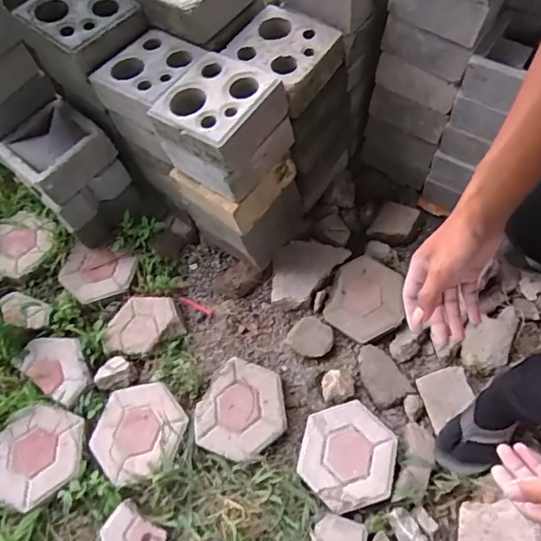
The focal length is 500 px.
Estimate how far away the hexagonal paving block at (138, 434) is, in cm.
111.9
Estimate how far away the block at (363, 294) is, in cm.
124.8
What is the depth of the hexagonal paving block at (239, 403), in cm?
112.9
